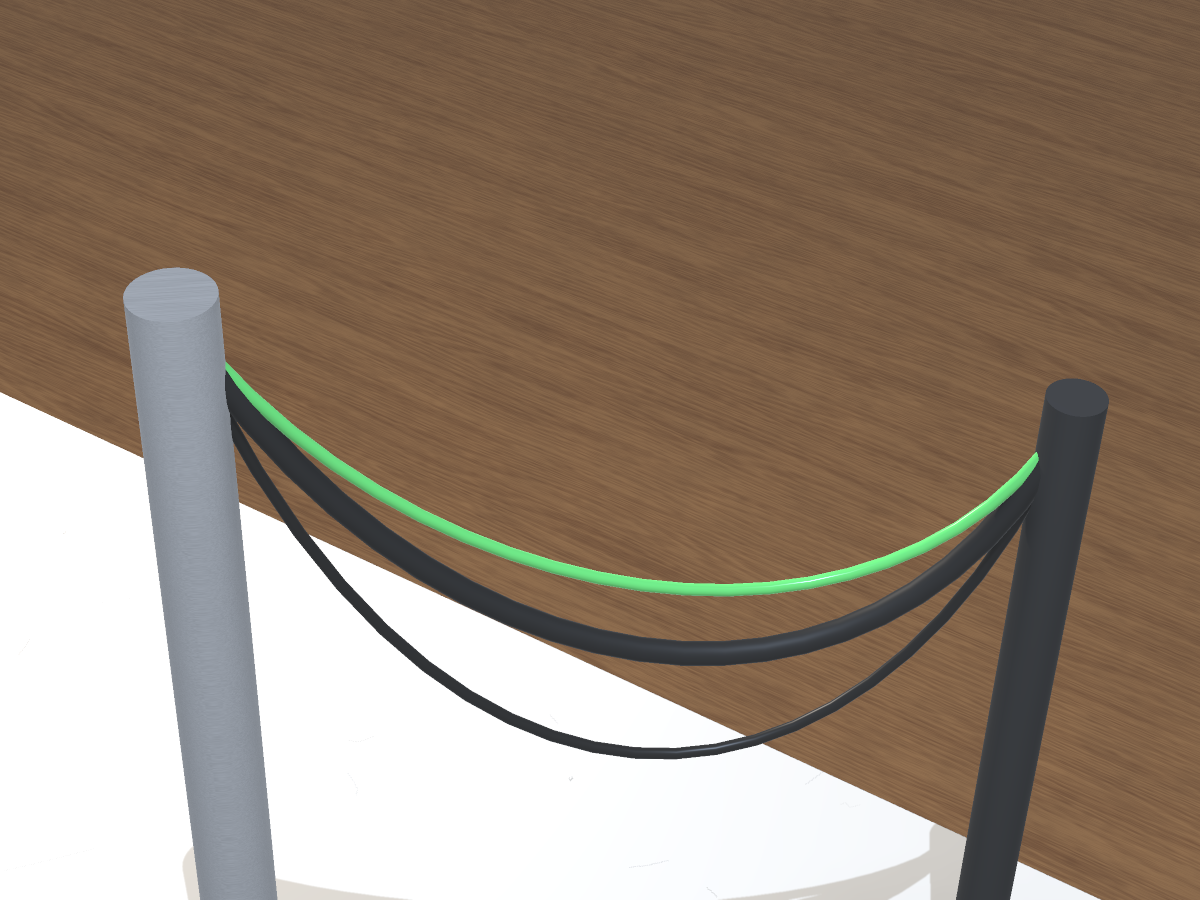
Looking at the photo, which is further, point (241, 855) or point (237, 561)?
point (241, 855)

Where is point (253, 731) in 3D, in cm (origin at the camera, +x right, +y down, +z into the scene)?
(-9.9, 8.1, 67.5)

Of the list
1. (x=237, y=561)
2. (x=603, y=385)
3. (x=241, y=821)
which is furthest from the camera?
(x=603, y=385)

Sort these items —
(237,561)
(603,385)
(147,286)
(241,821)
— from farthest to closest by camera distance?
(603,385) → (241,821) → (237,561) → (147,286)

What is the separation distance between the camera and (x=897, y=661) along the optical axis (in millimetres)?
699

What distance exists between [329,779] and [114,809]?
8.1 cm

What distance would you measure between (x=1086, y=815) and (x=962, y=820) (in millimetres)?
109

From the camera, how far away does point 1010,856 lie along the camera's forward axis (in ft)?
2.467

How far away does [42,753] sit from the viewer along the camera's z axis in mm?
913

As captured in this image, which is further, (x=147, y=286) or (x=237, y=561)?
(x=237, y=561)

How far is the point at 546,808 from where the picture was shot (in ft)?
2.942

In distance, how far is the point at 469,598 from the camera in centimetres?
65.8

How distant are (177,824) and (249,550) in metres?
0.156

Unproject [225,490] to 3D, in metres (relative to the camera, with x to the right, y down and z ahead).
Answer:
(-0.098, 0.011, 0.617)

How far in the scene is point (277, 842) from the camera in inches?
34.66

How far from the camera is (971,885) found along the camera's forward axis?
763 mm

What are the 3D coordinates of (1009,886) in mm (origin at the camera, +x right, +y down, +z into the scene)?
(132, 141, 763)

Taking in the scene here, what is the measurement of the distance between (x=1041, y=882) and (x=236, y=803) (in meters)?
0.333

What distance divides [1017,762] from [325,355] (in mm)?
1884

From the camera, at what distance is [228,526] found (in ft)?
2.048

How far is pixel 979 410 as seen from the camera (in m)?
2.498

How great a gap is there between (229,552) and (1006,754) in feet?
0.822

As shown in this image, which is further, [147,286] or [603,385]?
[603,385]
